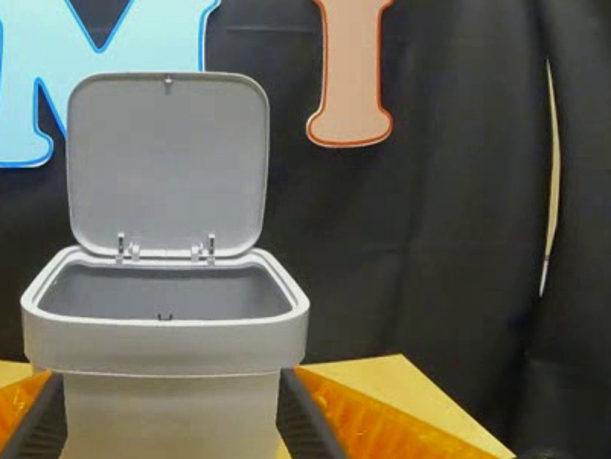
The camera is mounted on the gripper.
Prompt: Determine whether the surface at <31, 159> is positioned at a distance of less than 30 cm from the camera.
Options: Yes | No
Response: No

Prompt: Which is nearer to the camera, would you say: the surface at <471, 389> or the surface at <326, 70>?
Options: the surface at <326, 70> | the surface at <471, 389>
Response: the surface at <326, 70>

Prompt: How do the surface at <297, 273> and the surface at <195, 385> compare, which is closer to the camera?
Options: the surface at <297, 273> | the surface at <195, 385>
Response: the surface at <195, 385>

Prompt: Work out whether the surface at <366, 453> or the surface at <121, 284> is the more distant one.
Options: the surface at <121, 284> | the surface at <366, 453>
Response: the surface at <121, 284>

